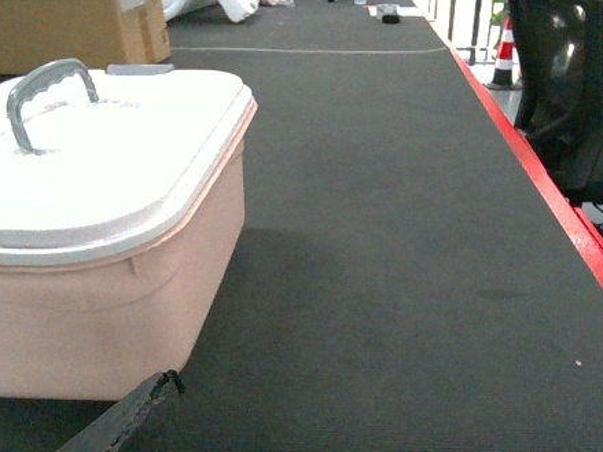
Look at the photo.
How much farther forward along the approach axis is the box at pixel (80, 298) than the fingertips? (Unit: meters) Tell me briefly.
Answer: 0.182m more.
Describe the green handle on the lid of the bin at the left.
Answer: The handle on the lid is grey, not green.
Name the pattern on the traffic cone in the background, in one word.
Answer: Striped
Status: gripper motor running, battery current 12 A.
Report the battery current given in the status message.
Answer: The battery current is 12 A.
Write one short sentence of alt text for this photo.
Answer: A pinkish bin with a white lid sits on a dark, flat surface with a red strip along its right side.
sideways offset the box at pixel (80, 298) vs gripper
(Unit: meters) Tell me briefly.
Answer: It comes to 0.163m left.
